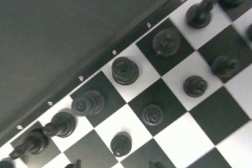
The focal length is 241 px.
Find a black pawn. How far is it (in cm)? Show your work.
Position in the image: (121, 143)
Edges: (117, 133), (125, 154)
Apparent size = √((125 - 117)² + (154 - 133)²) = 22 px
Actual size ≈ 1.6 cm
Distance = focal length × actual size / apparent size = 241 × 1.6 / 22 = 17.5 cm
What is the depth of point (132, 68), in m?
0.169
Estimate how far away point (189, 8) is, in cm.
17.0
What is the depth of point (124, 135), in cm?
17.7
